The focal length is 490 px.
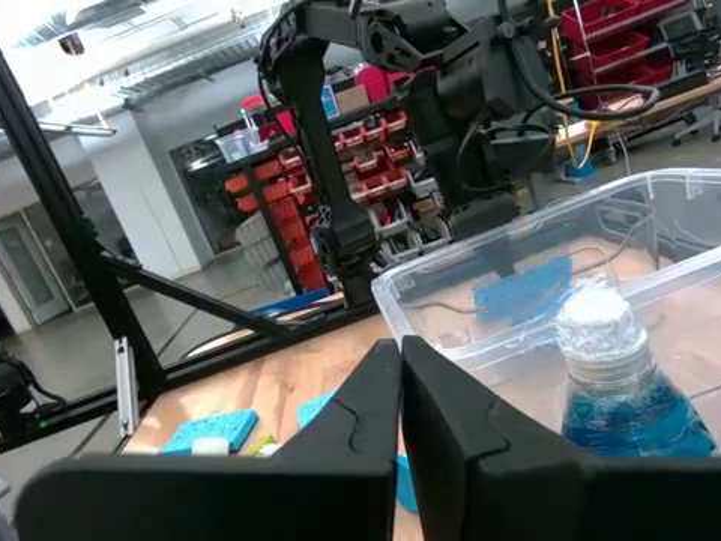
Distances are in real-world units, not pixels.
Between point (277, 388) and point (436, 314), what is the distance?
308mm

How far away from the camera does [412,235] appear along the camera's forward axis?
2.362 metres

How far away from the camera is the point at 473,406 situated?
71 millimetres

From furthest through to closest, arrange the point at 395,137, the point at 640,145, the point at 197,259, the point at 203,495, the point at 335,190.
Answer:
the point at 197,259
the point at 640,145
the point at 395,137
the point at 335,190
the point at 203,495

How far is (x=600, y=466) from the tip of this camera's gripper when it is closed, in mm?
75

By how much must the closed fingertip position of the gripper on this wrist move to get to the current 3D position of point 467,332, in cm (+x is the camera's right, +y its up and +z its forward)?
(8.3, -3.3, 30.2)

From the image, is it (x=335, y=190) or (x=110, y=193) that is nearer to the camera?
(x=335, y=190)

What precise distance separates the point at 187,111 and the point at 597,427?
207.38 inches

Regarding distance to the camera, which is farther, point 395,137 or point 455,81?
point 395,137

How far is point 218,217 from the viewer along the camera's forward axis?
5.039 metres

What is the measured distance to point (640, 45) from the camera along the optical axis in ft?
11.782

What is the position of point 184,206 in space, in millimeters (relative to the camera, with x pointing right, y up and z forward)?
(-1822, 658, 4969)

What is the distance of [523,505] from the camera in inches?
1.83

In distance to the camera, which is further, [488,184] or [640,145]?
[640,145]

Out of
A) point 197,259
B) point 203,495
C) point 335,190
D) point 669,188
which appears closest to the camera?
point 203,495

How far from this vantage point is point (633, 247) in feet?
1.404

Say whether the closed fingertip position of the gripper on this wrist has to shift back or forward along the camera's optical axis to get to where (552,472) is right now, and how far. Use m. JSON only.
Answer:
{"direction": "back", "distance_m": 0.068}

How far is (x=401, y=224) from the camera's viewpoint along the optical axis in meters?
2.290

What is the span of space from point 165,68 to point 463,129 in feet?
15.595

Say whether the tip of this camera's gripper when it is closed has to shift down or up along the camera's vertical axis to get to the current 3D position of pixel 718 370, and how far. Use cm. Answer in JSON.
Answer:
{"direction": "down", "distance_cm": 3.1}

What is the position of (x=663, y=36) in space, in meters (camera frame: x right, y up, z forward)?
(2.191, 1.692, 3.569)

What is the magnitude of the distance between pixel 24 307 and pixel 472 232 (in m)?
5.580

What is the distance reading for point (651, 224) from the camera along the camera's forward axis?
420mm

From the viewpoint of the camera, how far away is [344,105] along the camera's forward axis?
2242 mm

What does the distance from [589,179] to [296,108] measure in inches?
126.50

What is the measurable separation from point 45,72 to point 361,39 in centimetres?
437.0

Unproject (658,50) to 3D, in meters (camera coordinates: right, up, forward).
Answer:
(2.138, 1.579, 3.533)
